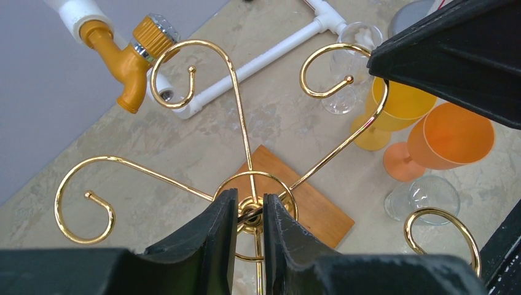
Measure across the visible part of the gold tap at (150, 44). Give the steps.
Actual size ~ 7.2 cm
Edges: (108, 68), (175, 31)
Size in the image = sqrt((175 - 108)**2 + (68 - 31)**2) = 77 px
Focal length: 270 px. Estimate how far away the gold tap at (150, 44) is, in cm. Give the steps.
Distance from the camera = focal length * actual size / size in the image = 270 * 7.2 / 77 = 25.2 cm
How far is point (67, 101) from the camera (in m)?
0.494
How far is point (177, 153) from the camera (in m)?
0.529
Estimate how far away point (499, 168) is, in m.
0.462
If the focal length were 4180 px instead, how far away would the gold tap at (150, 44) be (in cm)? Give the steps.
Distance from the camera = focal length * actual size / size in the image = 4180 * 7.2 / 77 = 390.9 cm
